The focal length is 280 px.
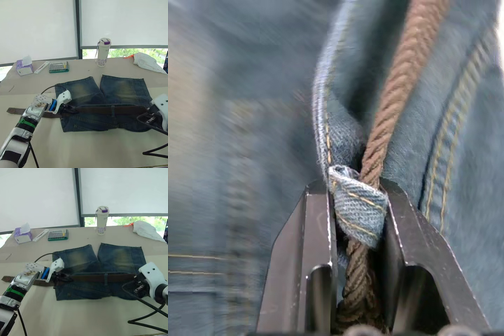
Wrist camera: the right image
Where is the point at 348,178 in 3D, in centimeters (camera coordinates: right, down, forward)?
(0.3, 0.3, 7.3)

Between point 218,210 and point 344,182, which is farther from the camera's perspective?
point 218,210

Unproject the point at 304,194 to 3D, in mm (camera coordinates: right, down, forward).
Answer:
(-9, 7, 75)

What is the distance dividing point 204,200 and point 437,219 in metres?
0.10

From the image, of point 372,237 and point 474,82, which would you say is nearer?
point 372,237

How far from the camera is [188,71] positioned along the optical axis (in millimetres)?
144

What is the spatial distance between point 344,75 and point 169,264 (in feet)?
0.34

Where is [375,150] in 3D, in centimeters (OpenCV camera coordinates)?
(1.1, -0.5, 7.9)

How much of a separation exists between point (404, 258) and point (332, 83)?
6.2 centimetres

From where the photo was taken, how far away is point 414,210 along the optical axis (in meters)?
0.07

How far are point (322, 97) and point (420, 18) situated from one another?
0.04 metres

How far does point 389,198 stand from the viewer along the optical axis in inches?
2.93

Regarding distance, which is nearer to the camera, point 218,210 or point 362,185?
point 362,185

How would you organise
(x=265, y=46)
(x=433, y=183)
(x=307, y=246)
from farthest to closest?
(x=265, y=46), (x=433, y=183), (x=307, y=246)

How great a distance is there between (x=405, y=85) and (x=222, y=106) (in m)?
0.10

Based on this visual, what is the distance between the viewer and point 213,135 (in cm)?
13.4

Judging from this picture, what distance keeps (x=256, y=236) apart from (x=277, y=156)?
1.54 inches

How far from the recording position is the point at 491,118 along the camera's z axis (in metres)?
0.14

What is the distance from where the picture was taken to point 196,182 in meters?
0.12

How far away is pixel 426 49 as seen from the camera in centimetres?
8.2

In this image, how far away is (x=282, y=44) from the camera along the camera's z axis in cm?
16.2

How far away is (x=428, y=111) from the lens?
11.3 centimetres

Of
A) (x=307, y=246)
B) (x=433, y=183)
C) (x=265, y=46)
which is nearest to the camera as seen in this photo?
(x=307, y=246)
